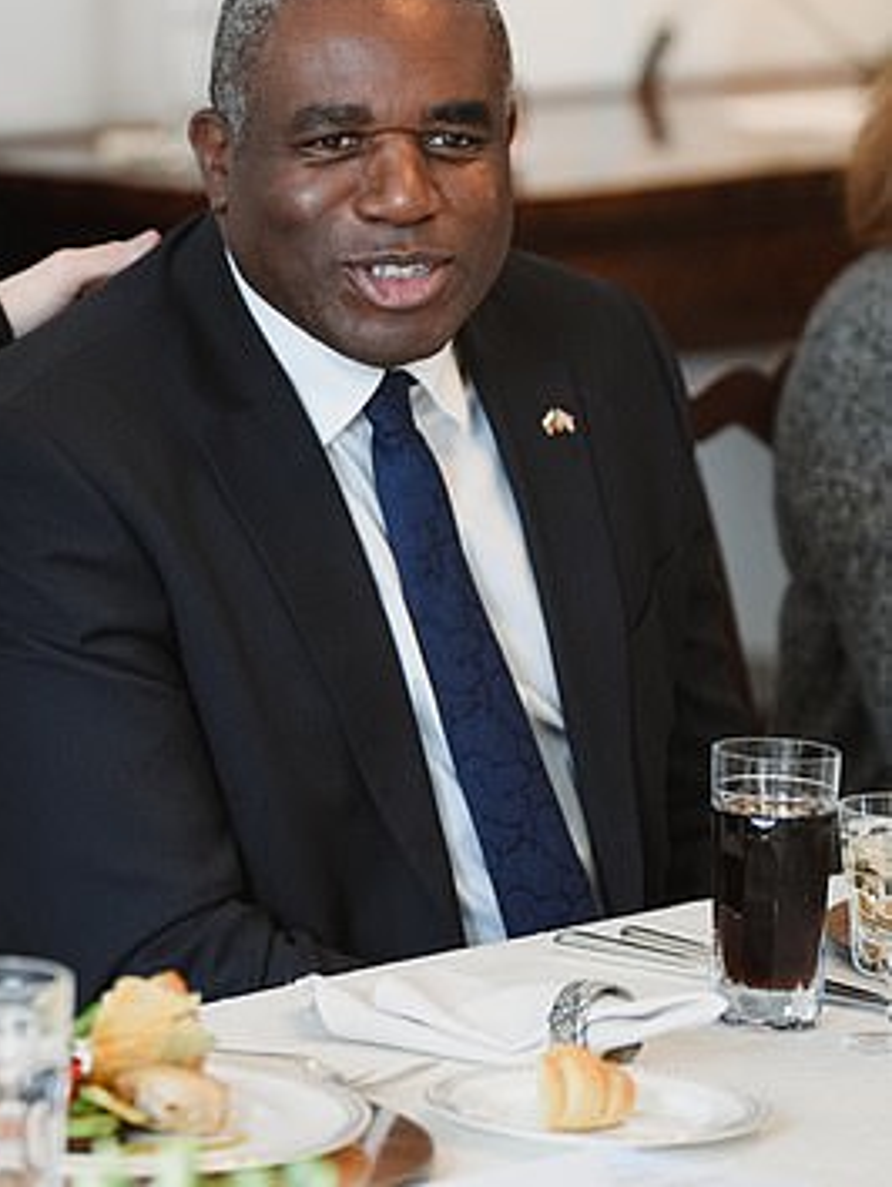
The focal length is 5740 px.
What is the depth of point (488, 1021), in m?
2.58
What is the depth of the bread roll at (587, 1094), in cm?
245.7
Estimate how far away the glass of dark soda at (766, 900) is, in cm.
263.2
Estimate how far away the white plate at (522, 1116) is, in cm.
247.8
